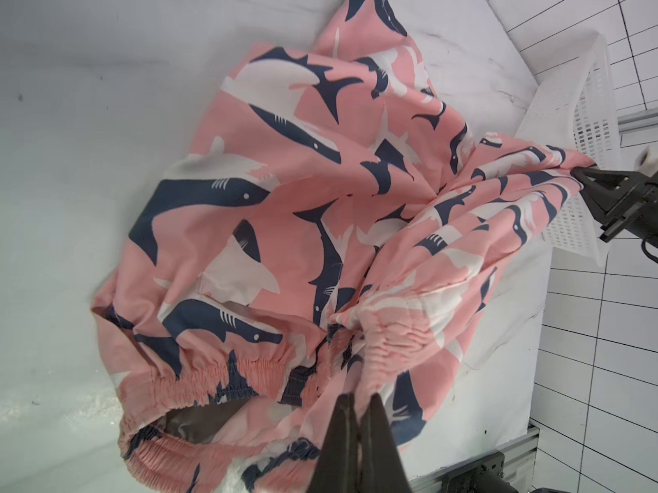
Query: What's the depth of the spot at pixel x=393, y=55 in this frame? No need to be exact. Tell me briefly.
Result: Somewhere near 11in.
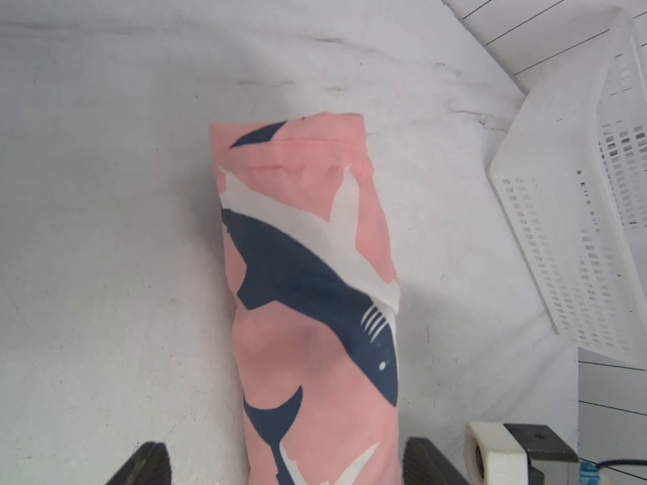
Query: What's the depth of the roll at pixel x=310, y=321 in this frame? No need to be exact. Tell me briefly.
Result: Somewhere near 6in.
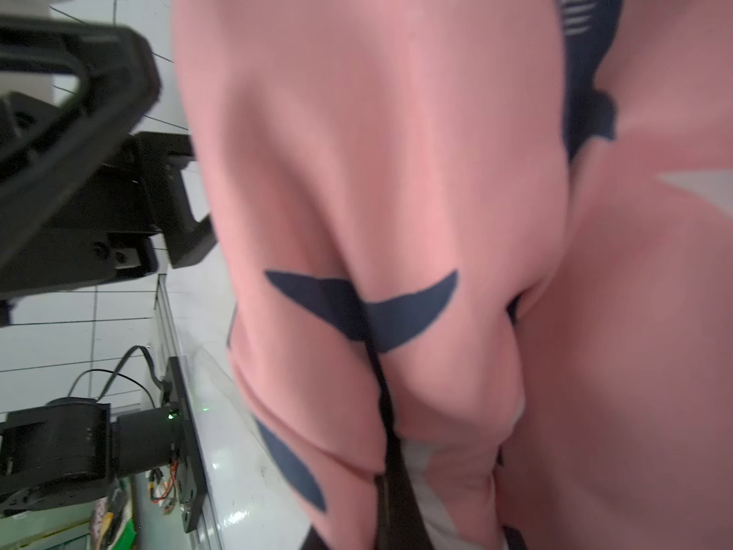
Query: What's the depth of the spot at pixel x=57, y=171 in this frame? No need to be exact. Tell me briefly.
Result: Somewhere near 3in.
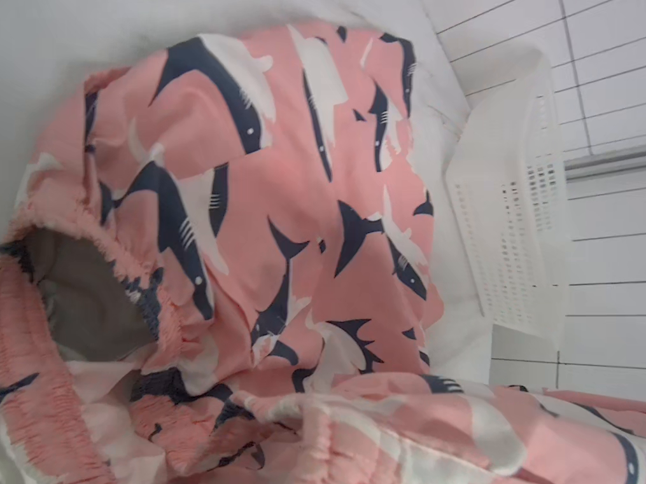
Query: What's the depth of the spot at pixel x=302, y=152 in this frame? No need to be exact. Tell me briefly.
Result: Somewhere near 12in.
